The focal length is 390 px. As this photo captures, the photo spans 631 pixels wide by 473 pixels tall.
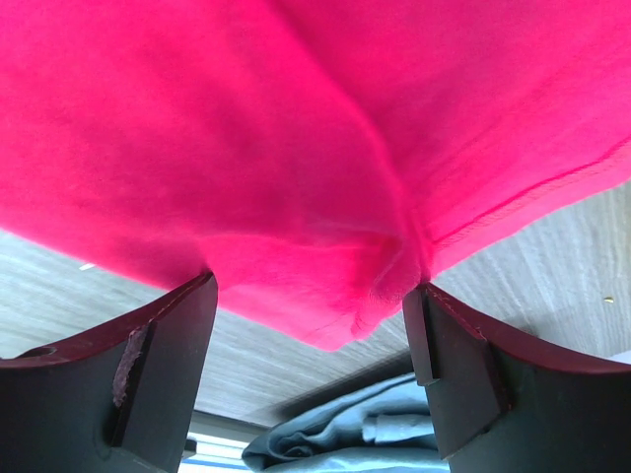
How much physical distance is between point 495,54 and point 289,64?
54 mm

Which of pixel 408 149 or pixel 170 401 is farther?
pixel 408 149

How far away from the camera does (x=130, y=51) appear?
0.087m

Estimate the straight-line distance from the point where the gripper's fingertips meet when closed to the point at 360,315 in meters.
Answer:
0.043

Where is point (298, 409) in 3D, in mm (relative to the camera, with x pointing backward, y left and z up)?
(-306, 15, -138)

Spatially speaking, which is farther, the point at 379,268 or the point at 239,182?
the point at 379,268

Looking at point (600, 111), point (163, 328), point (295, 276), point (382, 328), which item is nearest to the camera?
point (163, 328)

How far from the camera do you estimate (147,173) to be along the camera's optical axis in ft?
0.377

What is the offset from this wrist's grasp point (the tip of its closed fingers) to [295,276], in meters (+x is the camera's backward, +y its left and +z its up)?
(-0.007, 0.006, 0.002)

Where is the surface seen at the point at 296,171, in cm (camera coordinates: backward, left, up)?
(-12.1, 0.6, 2.0)

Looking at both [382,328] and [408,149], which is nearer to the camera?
[408,149]

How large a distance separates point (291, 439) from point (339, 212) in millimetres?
220

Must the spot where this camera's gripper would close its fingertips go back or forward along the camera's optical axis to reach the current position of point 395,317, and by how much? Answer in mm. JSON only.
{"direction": "forward", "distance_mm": 62}

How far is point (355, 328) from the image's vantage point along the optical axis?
0.620 feet

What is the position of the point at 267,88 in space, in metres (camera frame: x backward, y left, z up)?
(-0.099, 0.013, 0.038)

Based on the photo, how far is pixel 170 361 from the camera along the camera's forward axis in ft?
0.329

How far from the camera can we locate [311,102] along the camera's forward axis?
0.341 ft

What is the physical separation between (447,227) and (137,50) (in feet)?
0.394

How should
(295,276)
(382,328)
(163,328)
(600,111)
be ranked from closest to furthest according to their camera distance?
(163,328)
(600,111)
(295,276)
(382,328)

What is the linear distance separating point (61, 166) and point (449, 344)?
117 mm

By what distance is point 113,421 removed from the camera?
74mm

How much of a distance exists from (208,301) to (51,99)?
0.075 meters

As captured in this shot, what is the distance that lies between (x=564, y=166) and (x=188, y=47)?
0.128 metres

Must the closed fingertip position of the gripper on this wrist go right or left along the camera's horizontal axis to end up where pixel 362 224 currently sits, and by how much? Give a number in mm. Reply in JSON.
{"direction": "right", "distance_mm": 19}

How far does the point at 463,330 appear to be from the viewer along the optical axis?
0.294 ft

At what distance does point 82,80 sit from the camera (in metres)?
0.091

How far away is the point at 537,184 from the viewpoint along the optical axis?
142 mm
